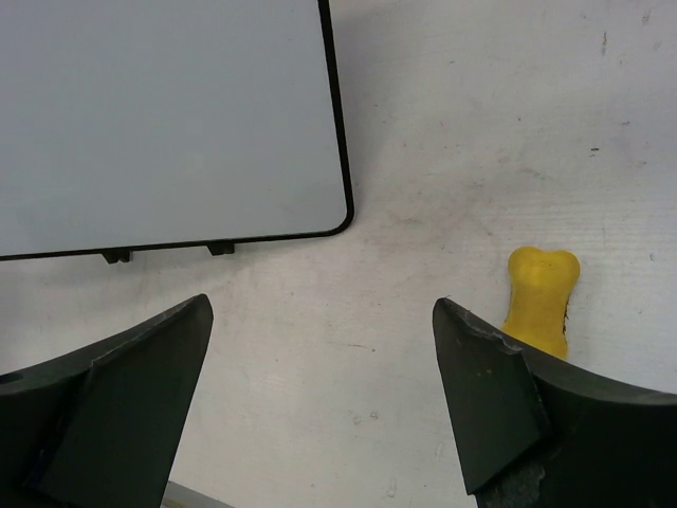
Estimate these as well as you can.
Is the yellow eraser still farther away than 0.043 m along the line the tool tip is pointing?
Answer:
Yes.
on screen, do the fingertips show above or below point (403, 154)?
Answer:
Below.
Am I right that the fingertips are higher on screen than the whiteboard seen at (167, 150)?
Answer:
No.
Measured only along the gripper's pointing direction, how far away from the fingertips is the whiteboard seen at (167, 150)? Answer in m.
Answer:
0.187 m.
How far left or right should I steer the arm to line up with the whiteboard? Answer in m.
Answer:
Left 0.128 m.
